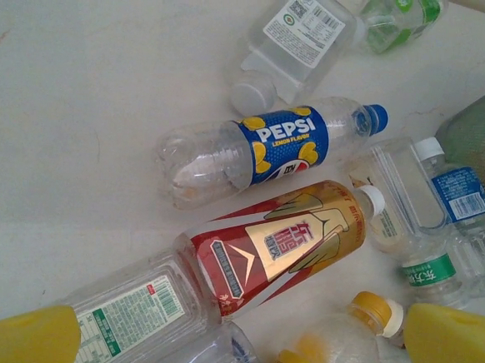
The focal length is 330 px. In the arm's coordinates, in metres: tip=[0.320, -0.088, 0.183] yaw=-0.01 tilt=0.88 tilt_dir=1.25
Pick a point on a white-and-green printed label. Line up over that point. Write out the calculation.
White-and-green printed label: pixel (116, 326)
Spot straight below the gripper: (177, 324)
Error right in the picture ≈ -0.034 m
Error up in the picture ≈ -0.001 m
Picture right, in the arm's axes = (cos(yaw), sin(yaw)) = (cos(-0.01), sin(-0.01)) = (1.000, -0.010)
Picture up, in the arm's axes = (-sin(yaw), cos(yaw)) = (0.010, 1.000)
Move = error right × picture right + error up × picture up = -0.034 × (1.000, -0.010) + (-0.001) × (0.010, 1.000) = (-0.034, -0.001) m
Target = tip + move = (0.320, -0.088) + (-0.034, -0.001) = (0.286, -0.089) m
Length of the move = √((-0.034)² + (-0.001)²) = 0.034 m
Lined up before moving (within 0.02 m)? 0.034 ≥ 0.02, so no
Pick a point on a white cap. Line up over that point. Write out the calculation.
White cap: pixel (253, 95)
Spot straight below the gripper: (177, 324)
Error right in the picture ≈ 0.057 m
Error up in the picture ≈ 0.188 m
Picture right, in the arm's axes = (cos(yaw), sin(yaw)) = (cos(-0.01), sin(-0.01)) = (1.000, -0.010)
Picture up, in the arm's axes = (-sin(yaw), cos(yaw)) = (0.010, 1.000)
Move = error right × picture right + error up × picture up = 0.057 × (1.000, -0.010) + 0.188 × (0.010, 1.000) = (0.059, 0.187) m
Target = tip + move = (0.320, -0.088) + (0.059, 0.187) = (0.379, 0.099) m
Length of the move = √(0.059² + 0.187²) = 0.196 m
Lined up before moving (within 0.02 m)? 0.196 ≥ 0.02, so no
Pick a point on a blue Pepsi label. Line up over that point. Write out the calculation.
Blue Pepsi label: pixel (288, 141)
Spot straight below the gripper: (177, 324)
Error right in the picture ≈ 0.080 m
Error up in the picture ≈ 0.136 m
Picture right, in the arm's axes = (cos(yaw), sin(yaw)) = (cos(-0.01), sin(-0.01)) = (1.000, -0.010)
Picture up, in the arm's axes = (-sin(yaw), cos(yaw)) = (0.010, 1.000)
Move = error right × picture right + error up × picture up = 0.080 × (1.000, -0.010) + 0.136 × (0.010, 1.000) = (0.081, 0.135) m
Target = tip + move = (0.320, -0.088) + (0.081, 0.135) = (0.401, 0.047) m
Length of the move = √(0.081² + 0.135²) = 0.157 m
Lined up before moving (within 0.02 m)? 0.157 ≥ 0.02, so no
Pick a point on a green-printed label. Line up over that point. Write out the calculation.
Green-printed label: pixel (434, 271)
Spot straight below the gripper: (177, 324)
Error right in the picture ≈ 0.226 m
Error up in the picture ≈ 0.042 m
Picture right, in the arm's axes = (cos(yaw), sin(yaw)) = (cos(-0.01), sin(-0.01)) = (1.000, -0.010)
Picture up, in the arm's axes = (-sin(yaw), cos(yaw)) = (0.010, 1.000)
Move = error right × picture right + error up × picture up = 0.226 × (1.000, -0.010) + 0.042 × (0.010, 1.000) = (0.226, 0.040) m
Target = tip + move = (0.320, -0.088) + (0.226, 0.040) = (0.546, -0.048) m
Length of the move = √(0.226² + 0.040²) = 0.230 m
Lined up before moving (within 0.02 m)? 0.230 ≥ 0.02, so no
